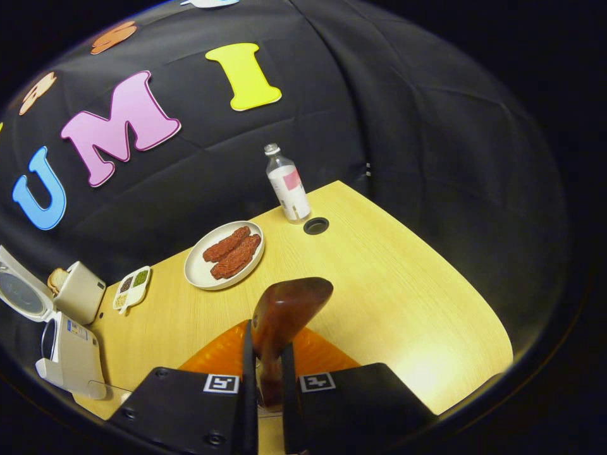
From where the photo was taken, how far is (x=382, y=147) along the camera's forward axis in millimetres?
684

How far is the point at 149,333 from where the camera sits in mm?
286

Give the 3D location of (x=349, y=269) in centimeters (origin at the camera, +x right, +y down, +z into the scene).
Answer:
(8.0, 7.9, 33.3)

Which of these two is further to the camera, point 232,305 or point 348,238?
point 348,238

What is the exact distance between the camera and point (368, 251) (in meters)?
0.35

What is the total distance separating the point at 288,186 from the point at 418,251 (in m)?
0.29

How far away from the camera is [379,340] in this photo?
0.717ft

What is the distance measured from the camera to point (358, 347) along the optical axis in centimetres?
21.9

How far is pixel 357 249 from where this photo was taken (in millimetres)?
363

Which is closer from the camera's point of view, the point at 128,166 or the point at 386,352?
the point at 386,352

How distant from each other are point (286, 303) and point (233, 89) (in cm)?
64.9

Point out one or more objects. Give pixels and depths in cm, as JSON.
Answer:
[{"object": "table", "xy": [416, 296], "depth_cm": 25.3}]

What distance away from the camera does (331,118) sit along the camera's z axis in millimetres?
637

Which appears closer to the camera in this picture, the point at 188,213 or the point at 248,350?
the point at 248,350

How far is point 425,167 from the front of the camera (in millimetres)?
564

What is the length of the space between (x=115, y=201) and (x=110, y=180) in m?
0.08

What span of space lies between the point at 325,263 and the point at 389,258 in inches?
4.49

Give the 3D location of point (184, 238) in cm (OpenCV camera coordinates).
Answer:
(-39.7, 4.1, 59.5)
